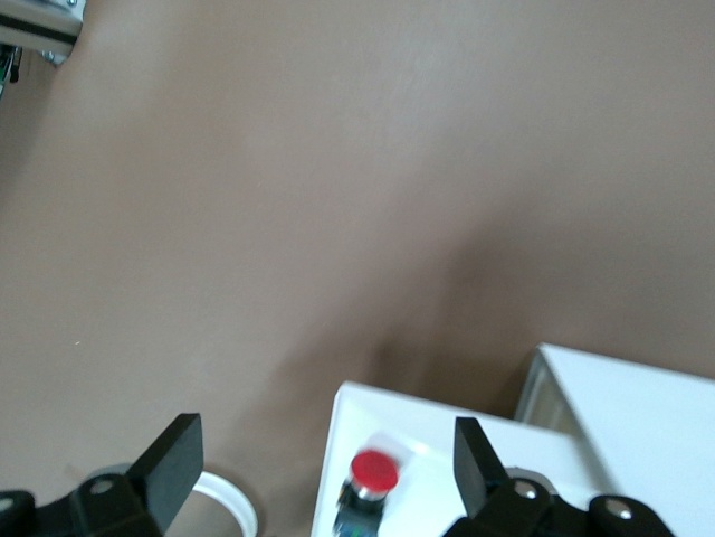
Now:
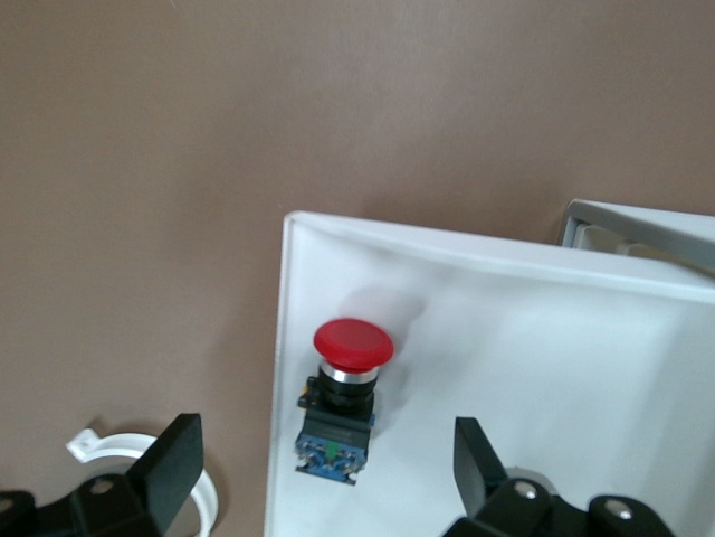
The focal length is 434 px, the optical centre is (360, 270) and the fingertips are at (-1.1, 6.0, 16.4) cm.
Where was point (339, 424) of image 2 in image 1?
[362, 516]
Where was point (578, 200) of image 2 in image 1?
[541, 346]
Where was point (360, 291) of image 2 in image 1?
[380, 435]
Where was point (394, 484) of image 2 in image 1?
out of view
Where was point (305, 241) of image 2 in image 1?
[347, 405]
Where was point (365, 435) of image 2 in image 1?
[377, 524]
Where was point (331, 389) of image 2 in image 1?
[358, 497]
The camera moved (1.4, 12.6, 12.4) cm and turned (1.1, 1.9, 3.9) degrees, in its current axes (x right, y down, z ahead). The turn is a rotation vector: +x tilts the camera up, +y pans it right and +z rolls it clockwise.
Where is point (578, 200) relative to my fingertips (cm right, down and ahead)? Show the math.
Match in image 1: (541, 346)
Lens distortion: small
Without the rotation = (541, 346) rotated by (-1.1, -1.9, -3.9) degrees = (530, 342)
Disparity in y = 342 - 200 = 142 px
Pixels from centre = 342 - 270 = 72 px
Depth = (focal length * move down - pixels from centre * move ahead) / disparity = (434 * 12.6 - 72 * 12.4) / 142 = (5468.4 - 892.8) / 142 = 4575.6 / 142 = 32.2 cm
Right of the camera: about 16.3 cm
Down from the camera: about -5.2 cm
Offset = (right, down, depth) - fingertips = (16.3, -5.2, 32.2) - (-1.1, 6.0, 16.4) = (17.4, -11.2, 15.8) cm
If I closed now, would that point be between the fingertips? no
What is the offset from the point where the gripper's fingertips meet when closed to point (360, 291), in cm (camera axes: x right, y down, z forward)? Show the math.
Match in image 1: (380, 435)
Lens distortion: small
Without the rotation = (380, 435) rotated by (-1.1, -1.9, -3.9) degrees = (377, 443)
Disparity in y = 443 - 291 = 152 px
Pixels from centre = 443 - 270 = 173 px
Depth = (focal length * move down - pixels from centre * move ahead) / disparity = (434 * 12.6 - 173 * 12.4) / 152 = (5468.4 - 2145.2) / 152 = 3323.2 / 152 = 21.9 cm
Right of the camera = (x - centre x) * depth / focal length = (360 - 360) * 21.9 / 434 = 0.0 cm
Down from the camera = (y - centre y) * depth / focal length = (291 - 270) * 21.9 / 434 = 1.1 cm
Offset = (right, down, depth) - fingertips = (0.0, 1.1, 21.9) - (-1.1, 6.0, 16.4) = (1.1, -4.9, 5.5) cm
If I closed now, would that point be between the fingertips? no
